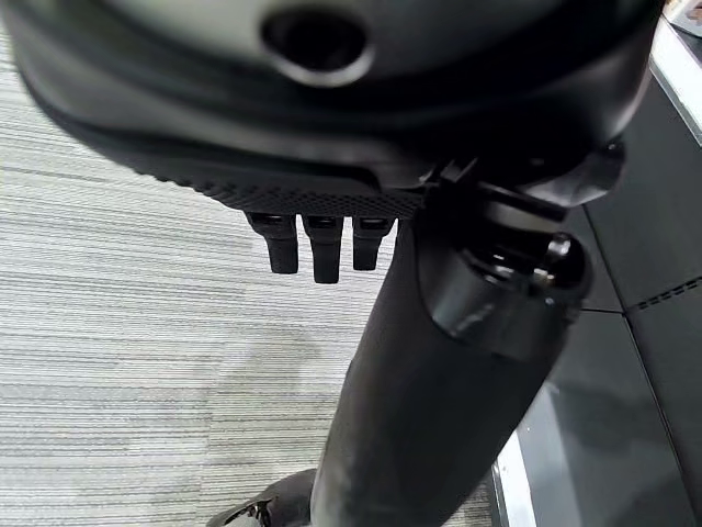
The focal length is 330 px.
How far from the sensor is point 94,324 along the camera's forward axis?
55.0 centimetres

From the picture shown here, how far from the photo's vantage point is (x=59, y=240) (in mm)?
588

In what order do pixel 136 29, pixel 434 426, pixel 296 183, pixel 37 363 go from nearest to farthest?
pixel 136 29 → pixel 296 183 → pixel 434 426 → pixel 37 363

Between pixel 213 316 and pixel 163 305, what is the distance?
0.084 metres

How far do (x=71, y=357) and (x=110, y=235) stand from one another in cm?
22.1

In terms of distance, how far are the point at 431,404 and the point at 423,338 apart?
0.063 feet

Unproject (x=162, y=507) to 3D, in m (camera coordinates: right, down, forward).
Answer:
(-0.300, 0.340, 0.487)

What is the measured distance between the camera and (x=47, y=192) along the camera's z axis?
621mm

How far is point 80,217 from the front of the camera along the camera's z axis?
61.4cm

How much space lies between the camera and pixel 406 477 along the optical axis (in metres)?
0.101

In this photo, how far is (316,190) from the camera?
71mm

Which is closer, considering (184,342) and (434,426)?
(434,426)

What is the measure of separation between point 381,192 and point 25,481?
2.269 ft

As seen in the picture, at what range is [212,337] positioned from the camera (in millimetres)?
582

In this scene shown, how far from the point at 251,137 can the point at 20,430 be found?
691 millimetres

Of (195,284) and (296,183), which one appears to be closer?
(296,183)

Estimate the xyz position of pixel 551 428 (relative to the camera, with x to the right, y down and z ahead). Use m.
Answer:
(0.283, 0.234, 0.511)

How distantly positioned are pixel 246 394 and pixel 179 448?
0.392 feet

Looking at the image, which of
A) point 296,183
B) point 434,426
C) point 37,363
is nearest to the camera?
point 296,183

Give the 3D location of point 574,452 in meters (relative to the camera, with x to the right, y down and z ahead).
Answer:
(0.312, 0.266, 0.501)

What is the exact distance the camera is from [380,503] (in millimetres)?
109

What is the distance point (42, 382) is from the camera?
50.6cm

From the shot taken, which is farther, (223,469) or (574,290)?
(223,469)
